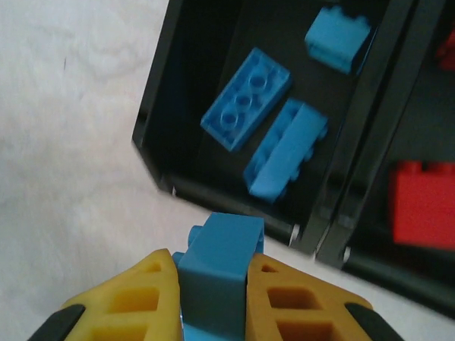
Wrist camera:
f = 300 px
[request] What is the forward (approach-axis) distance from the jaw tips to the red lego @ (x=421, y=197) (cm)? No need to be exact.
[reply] I'd say 7 cm.
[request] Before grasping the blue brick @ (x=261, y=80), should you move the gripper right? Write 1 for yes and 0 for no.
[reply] 1
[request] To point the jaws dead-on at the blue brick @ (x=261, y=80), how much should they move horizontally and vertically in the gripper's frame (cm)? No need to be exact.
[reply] Shift 3 cm right and 3 cm up.
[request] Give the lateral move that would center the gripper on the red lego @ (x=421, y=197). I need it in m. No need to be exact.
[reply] Estimate: 0.11 m right.
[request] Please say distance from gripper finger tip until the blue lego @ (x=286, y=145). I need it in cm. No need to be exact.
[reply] 11 cm.
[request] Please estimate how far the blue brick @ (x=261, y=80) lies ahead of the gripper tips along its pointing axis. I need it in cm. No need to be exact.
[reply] Estimated 14 cm.
